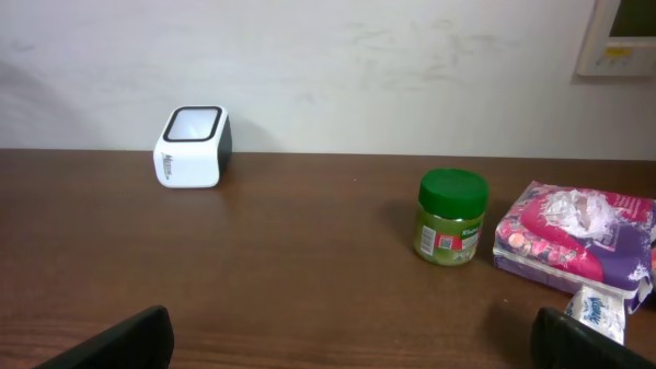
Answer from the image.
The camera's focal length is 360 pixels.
The gap from the gripper tips to the green-lidded jar is around 0.261 m.
